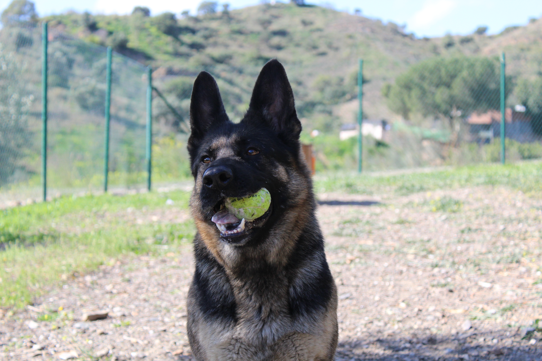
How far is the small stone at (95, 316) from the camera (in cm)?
385.7
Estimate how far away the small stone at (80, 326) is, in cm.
369.7
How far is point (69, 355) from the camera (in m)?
3.164
